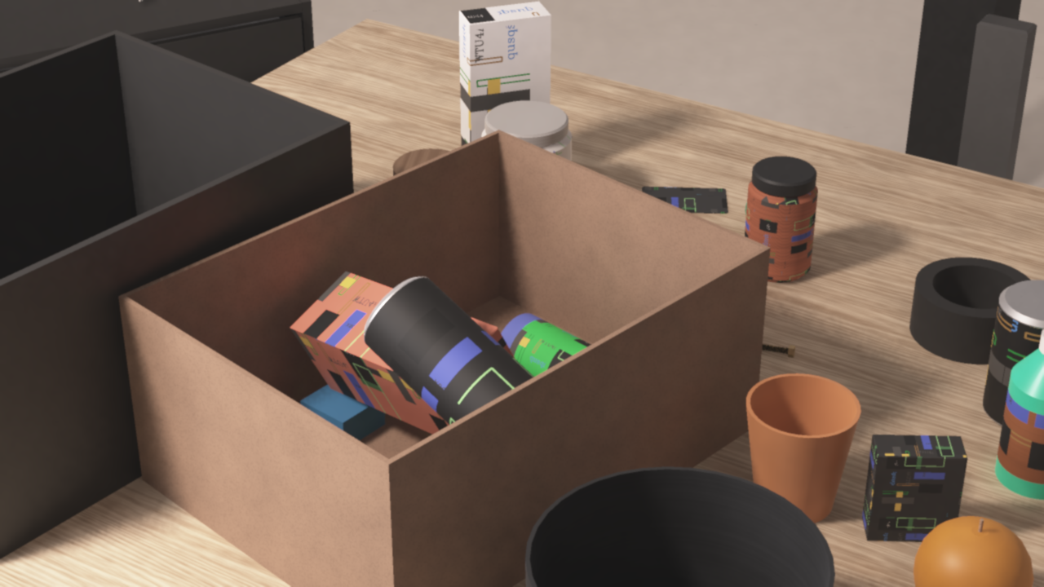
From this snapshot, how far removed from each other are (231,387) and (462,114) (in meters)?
0.630

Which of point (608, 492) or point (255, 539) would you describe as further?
point (255, 539)

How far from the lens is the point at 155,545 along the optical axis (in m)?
1.370

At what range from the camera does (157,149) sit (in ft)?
5.518

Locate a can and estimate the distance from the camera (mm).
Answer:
(440, 350), 1270 mm

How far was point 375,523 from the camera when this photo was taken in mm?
1211

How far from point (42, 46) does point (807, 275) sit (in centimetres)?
108.7

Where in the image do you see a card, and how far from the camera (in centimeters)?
(692,198), 184.9 centimeters

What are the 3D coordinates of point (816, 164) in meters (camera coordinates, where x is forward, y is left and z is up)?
(1.917, -0.310, 0.136)

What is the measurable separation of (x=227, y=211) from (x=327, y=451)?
279 millimetres

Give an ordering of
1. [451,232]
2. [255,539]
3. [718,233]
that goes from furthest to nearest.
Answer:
1. [451,232]
2. [718,233]
3. [255,539]

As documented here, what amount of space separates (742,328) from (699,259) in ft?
0.246

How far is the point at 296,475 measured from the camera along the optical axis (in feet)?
4.144

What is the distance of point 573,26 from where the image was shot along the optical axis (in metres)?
3.916

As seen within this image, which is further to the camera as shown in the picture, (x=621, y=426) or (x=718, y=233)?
(x=718, y=233)

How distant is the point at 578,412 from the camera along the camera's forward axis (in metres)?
1.309

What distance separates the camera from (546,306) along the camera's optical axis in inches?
64.43

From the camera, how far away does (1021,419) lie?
139.7 centimetres

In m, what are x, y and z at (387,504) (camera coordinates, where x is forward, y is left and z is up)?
(1.192, 0.089, -0.138)
